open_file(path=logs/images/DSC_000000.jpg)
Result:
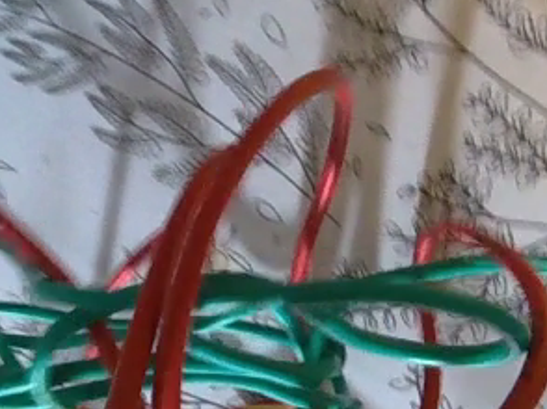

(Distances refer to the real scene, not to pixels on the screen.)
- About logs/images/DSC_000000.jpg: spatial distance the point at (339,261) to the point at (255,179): 23 millimeters
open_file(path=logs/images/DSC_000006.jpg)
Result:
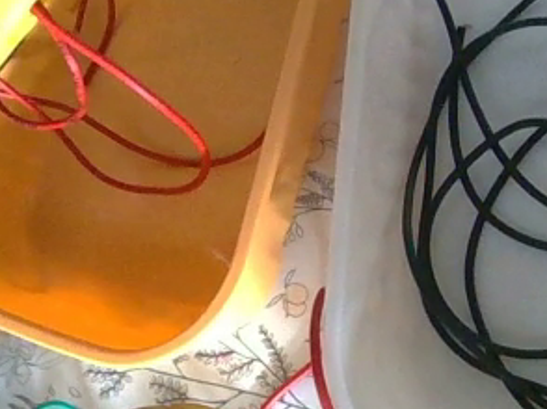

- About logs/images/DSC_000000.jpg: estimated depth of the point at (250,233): 152 millimeters
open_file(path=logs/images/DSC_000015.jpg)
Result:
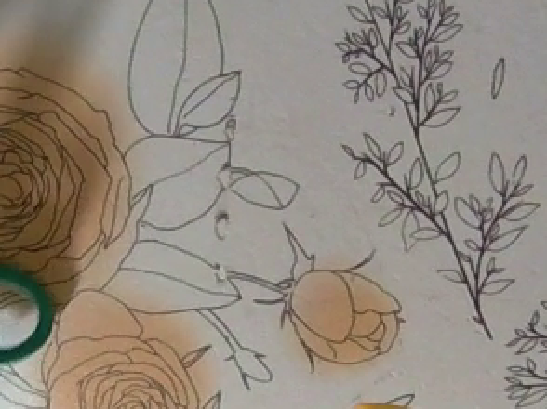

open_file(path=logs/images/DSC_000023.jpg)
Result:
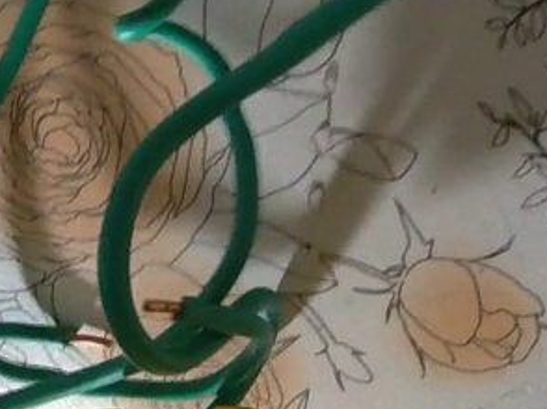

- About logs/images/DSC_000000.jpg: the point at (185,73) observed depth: 154 millimeters
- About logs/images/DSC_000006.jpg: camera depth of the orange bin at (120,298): 322 millimeters
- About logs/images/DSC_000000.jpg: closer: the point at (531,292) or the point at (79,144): the point at (531,292)
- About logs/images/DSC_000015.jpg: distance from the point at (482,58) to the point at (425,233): 28 millimeters
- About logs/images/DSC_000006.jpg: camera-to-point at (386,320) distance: 264 millimeters
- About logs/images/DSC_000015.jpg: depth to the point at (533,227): 119 millimeters
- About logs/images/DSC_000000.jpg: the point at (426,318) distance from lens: 143 millimeters
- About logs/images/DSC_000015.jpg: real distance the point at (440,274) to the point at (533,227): 16 millimeters
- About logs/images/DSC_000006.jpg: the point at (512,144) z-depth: 279 millimeters
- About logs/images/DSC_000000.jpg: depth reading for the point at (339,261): 147 millimeters
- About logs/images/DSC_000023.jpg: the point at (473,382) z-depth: 103 millimeters
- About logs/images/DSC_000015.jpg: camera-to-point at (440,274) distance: 120 millimeters
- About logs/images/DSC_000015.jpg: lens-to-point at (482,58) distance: 110 millimeters
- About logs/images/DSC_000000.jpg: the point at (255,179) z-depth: 151 millimeters
